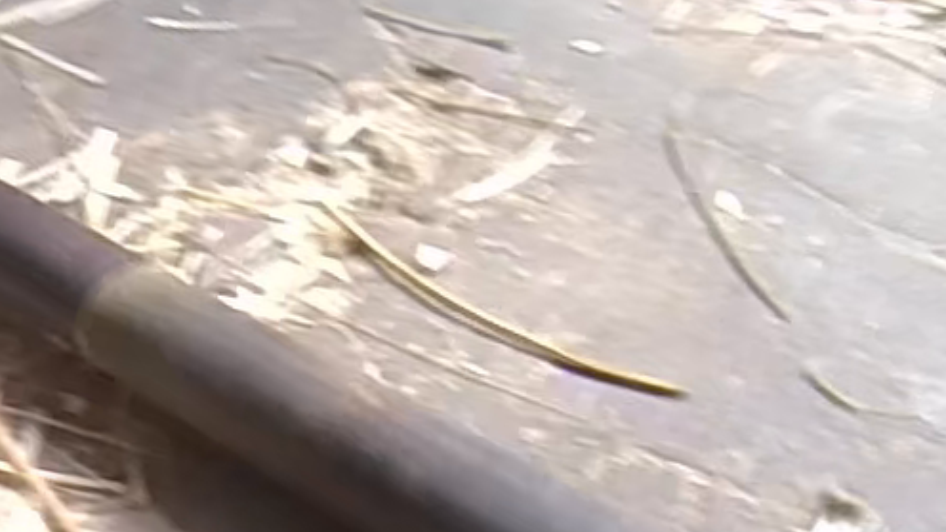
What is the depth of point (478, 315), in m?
1.006
